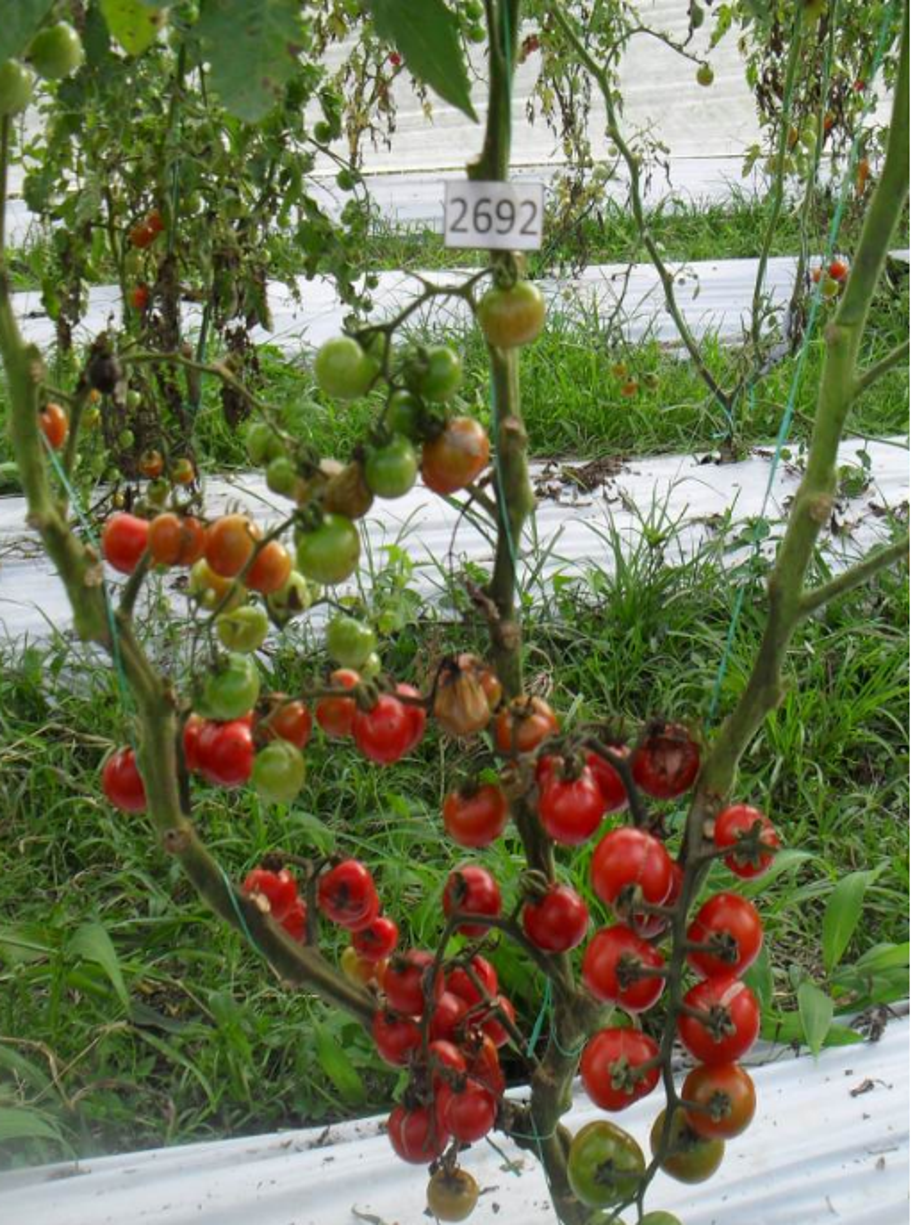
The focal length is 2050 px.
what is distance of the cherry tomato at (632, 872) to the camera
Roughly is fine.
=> 65 centimetres.
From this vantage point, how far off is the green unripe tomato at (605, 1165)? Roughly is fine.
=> 69 centimetres.
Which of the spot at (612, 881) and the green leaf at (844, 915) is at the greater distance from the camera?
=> The green leaf at (844, 915).
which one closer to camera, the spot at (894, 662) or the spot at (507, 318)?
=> The spot at (507, 318).
